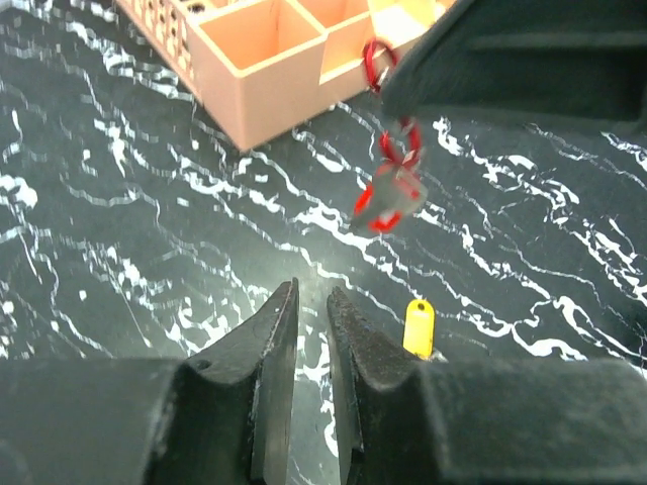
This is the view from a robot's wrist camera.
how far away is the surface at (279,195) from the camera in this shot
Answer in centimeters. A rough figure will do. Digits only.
34

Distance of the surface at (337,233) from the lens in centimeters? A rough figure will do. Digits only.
33

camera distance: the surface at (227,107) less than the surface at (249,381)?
no

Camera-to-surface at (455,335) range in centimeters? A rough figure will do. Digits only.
31

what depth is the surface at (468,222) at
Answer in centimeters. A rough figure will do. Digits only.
35

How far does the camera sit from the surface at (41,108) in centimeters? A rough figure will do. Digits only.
35

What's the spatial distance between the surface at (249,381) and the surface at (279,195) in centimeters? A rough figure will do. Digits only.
29

